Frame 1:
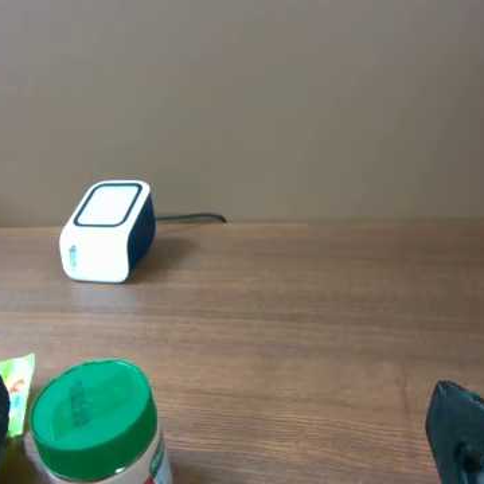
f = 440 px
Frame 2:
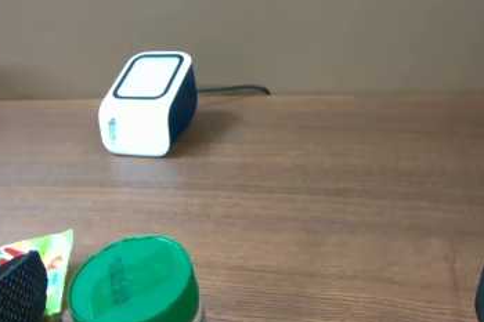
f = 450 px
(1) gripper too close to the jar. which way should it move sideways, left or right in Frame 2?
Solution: right
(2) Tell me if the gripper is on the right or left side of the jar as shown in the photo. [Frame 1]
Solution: right
